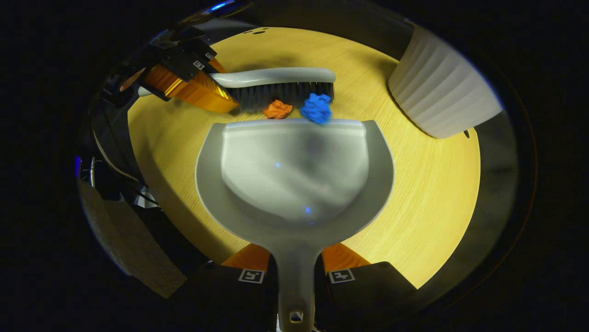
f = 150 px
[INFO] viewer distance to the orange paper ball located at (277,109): 17.6 centimeters
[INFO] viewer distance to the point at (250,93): 15.6 centimeters
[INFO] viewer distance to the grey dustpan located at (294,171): 17.4 centimeters
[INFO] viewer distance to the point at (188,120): 22.1 centimeters
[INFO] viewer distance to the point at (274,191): 16.9 centimeters
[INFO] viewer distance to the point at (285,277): 7.6 centimeters
